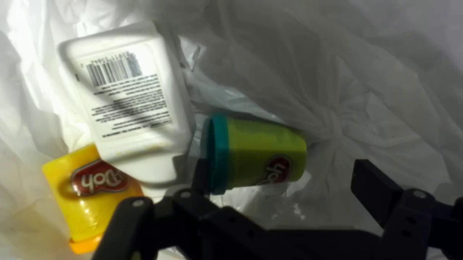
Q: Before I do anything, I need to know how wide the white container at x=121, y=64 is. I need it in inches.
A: 2.2 in
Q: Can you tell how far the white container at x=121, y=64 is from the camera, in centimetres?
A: 13.5 cm
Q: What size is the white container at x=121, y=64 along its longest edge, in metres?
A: 0.092 m
